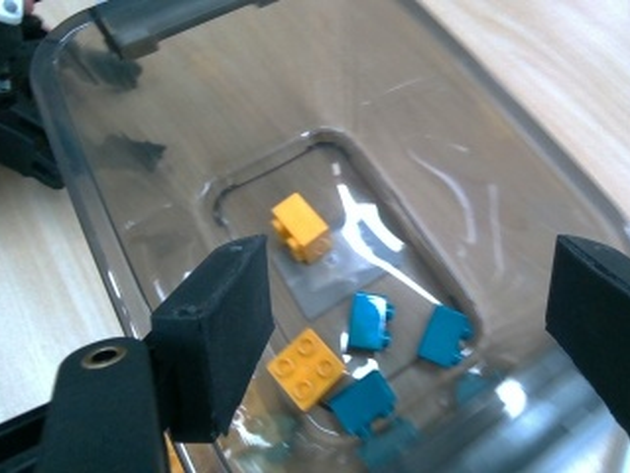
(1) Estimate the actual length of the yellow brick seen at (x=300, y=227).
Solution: Estimated 43 millimeters.
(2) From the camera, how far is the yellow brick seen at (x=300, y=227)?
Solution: It's 250 millimeters away.
